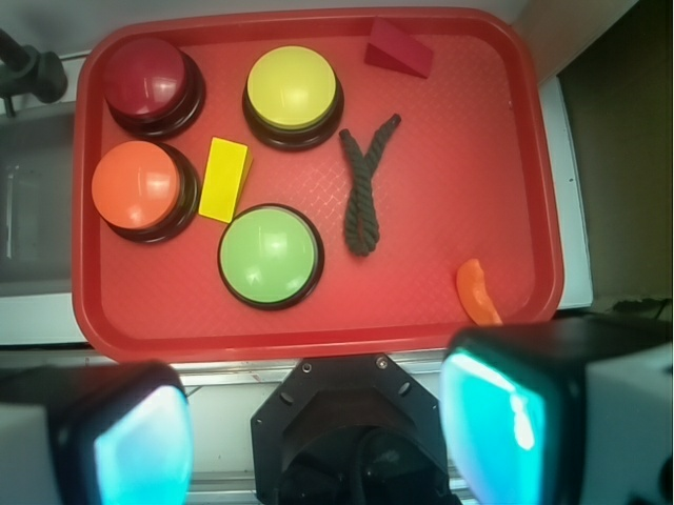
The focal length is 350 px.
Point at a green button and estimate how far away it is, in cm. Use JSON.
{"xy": [269, 256], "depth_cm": 26.5}
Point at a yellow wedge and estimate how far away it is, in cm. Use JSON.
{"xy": [226, 179], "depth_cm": 28.7}
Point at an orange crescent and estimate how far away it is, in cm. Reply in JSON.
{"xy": [478, 291], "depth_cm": 28.8}
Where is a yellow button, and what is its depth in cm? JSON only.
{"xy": [292, 93], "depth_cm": 27.5}
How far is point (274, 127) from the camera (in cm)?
28.0
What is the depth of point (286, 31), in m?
0.311
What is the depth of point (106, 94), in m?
0.280
